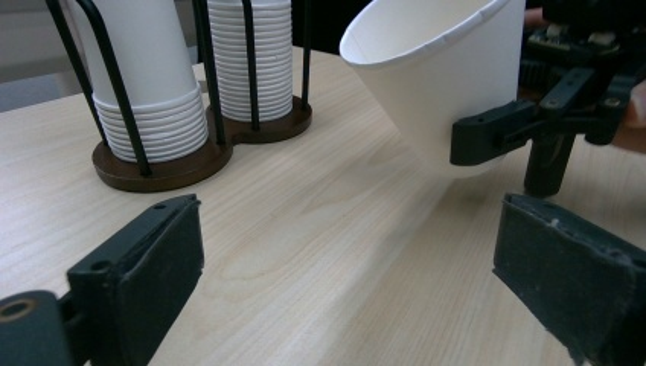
Input: I'd like to know which is nearer the camera: the spot at (534, 107) or the spot at (281, 226).
Output: The spot at (534, 107).
Input: What's the z-distance of the spot at (40, 93) from the camera?
Output: About 173.5 centimetres.
Input: How far apart, point to point, are the spot at (534, 107) and the spot at (192, 269)?
Output: About 15.9 centimetres.
Input: Say the depth of the spot at (294, 328).
Output: About 15.9 centimetres.
Input: I'd like to know the distance between the spot at (271, 227) and the spot at (281, 226).
Output: About 0.6 centimetres.
